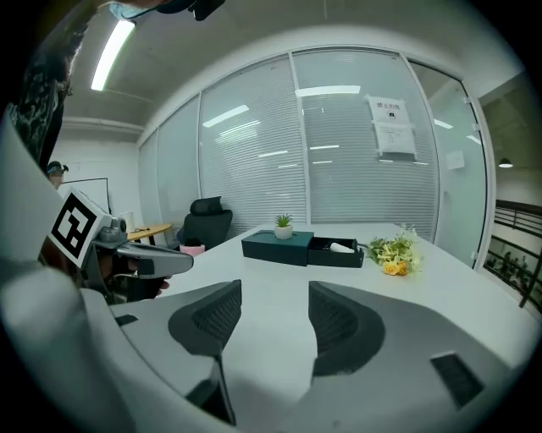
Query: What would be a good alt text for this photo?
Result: A gripper's-eye view of a white table with a dark box, a small potted plant and yellow flowers in front of a glass partition.
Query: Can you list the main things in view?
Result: Gripper, table, dark box, potted plant, flowers, chair, glass wall
Query: Would you say the point at (310, 212) is behind the box near (279, 248), depth-wise, from the camera's view? Reply YES or NO.
Result: YES
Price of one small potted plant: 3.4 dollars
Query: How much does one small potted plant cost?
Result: 3.4 dollars
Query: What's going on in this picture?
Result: A wide-angle view from a gripper looks across a white table holding an open dark box, a small plant and some flowers, with another handheld device at the left and a glass-walled office behind.
Query: Does the point at (234, 216) lie beyond 2 m of the camera? Reply YES or NO.
Result: NO
Query: Determine the distance from the box near (279, 248) to the point at (310, 212).
Result: 0.611 m
